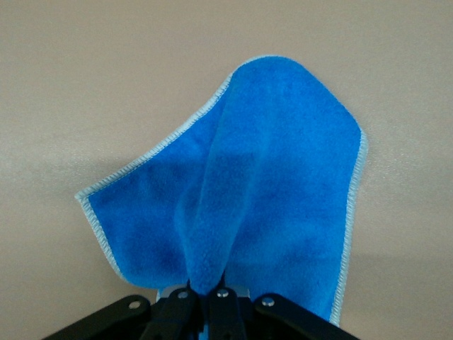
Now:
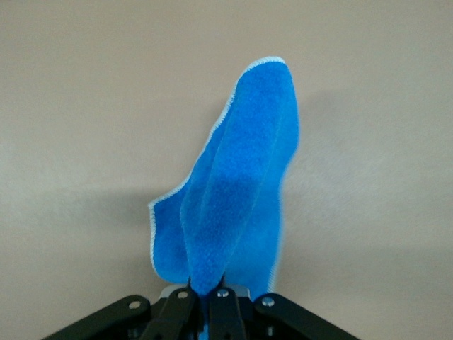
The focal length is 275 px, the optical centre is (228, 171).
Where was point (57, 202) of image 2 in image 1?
[53, 153]
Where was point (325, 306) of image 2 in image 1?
[399, 298]
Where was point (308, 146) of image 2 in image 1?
[392, 89]
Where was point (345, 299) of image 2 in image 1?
[426, 291]
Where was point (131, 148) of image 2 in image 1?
[150, 84]
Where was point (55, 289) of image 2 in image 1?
[53, 261]
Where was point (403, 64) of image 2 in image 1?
out of view
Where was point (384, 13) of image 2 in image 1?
out of view
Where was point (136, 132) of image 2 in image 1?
[158, 63]
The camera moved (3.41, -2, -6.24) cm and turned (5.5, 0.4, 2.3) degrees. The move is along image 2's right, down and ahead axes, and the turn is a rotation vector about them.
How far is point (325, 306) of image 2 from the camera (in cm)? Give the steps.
In image 1: (399, 298)
Lens distortion: small
With the camera's turn undone = (399, 298) rotated by (-5.5, -0.4, -2.3) degrees = (411, 324)
Disparity in x = 411 - 325 = 86 px
Pixels from centre = 411 - 228 = 183 px
Depth = (focal length * move right - pixels from centre * move ahead) / disparity = (275 * 3.41 - 183 * (-6.24)) / 86 = (937.75 - (-1141.92)) / 86 = 2079.67 / 86 = 24.2 cm
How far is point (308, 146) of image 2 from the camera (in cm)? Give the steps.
In image 1: (392, 89)
Lens distortion: small
With the camera's turn undone = (392, 89) rotated by (-5.5, -0.4, -2.3) degrees = (383, 111)
Disparity in x = 383 - 308 = 75 px
Pixels from centre = 383 - 228 = 155 px
Depth = (focal length * move right - pixels from centre * move ahead) / disparity = (275 * 3.41 - 155 * (-6.24)) / 75 = (937.75 - (-967.2)) / 75 = 1904.95 / 75 = 25.4 cm
